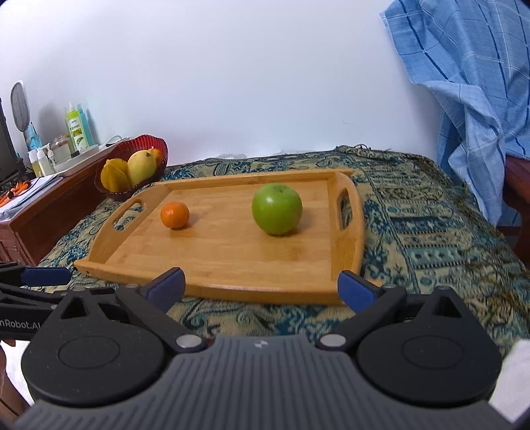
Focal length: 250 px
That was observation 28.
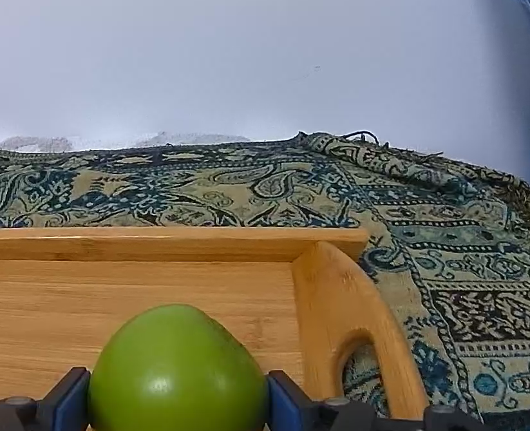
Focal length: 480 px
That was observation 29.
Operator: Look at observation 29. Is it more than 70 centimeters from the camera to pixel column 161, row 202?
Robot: No.
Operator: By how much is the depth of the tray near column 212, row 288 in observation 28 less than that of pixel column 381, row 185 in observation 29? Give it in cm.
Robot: 17.9 centimeters.
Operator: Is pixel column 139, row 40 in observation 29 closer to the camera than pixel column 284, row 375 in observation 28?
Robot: No.
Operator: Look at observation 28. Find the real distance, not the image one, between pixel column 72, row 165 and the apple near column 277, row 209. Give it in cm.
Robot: 63.4 centimeters.
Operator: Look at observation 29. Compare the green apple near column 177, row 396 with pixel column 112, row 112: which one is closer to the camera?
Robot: The green apple near column 177, row 396.
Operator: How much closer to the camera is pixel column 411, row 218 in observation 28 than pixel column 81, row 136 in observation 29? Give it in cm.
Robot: 24.5 centimeters.
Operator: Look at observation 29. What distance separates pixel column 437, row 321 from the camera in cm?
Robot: 24.2 centimeters.
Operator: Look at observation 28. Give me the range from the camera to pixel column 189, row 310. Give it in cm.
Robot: 22.5 centimeters.
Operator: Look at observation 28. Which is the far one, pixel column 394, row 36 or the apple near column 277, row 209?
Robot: Pixel column 394, row 36.
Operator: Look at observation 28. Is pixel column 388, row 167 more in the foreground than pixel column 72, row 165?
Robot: Yes.
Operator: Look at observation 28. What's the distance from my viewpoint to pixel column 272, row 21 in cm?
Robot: 51.2 centimeters.
